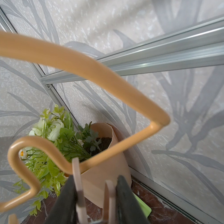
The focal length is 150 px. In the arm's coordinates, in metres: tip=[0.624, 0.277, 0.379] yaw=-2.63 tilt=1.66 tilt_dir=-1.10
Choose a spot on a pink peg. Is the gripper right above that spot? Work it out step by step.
Pink peg: at (78, 180)
Spot straight below the gripper: (96, 181)
Gap right in the picture ≈ -0.004 m
Gap up in the picture ≈ -0.009 m
Picture right, in the arm's axes = (cos(yaw), sin(yaw)) = (cos(-2.63), sin(-2.63)) = (-0.872, -0.490)
Picture up, in the arm's axes = (-sin(yaw), cos(yaw)) = (0.490, -0.872)
Move = gap right × picture right + gap up × picture up = -0.004 × (-0.872, -0.490) + (-0.009) × (0.490, -0.872) = (-0.001, 0.010) m
Target = tip + move = (0.624, 0.277) + (-0.001, 0.010) = (0.623, 0.287) m
Length of the move = √((-0.001)² + 0.010²) = 0.010 m
Lined up (within 0.02 m)? 0.010 < 0.02, so yes
